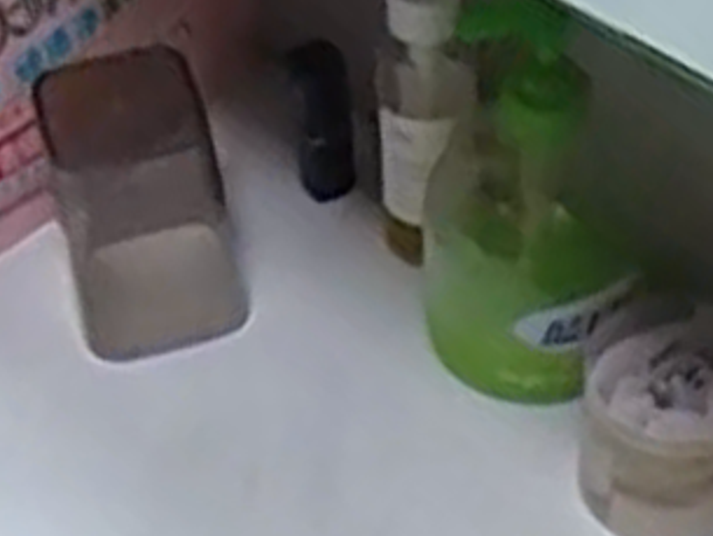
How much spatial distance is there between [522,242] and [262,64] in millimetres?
193

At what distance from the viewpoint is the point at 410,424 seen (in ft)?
2.087

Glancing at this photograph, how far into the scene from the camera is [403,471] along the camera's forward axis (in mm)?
625

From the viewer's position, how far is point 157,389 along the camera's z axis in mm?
656

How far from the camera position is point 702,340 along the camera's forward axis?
0.582 m

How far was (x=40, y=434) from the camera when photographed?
2.109ft

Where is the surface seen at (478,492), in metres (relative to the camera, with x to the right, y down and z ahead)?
(0.044, 0.082, 0.618)

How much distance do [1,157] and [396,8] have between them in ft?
0.546

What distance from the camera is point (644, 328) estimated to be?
1.924 ft

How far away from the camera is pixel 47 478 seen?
0.631m

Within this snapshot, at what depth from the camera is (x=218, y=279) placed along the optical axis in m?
0.686

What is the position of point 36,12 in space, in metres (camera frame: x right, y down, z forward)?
(-0.117, -0.093, 0.652)

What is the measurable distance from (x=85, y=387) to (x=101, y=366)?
1.2 cm

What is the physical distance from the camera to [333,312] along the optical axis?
2.204ft

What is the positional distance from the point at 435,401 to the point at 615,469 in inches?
3.57

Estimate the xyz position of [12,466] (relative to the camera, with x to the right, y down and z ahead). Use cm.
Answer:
(-12.4, 7.2, 63.5)

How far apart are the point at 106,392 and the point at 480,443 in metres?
0.142
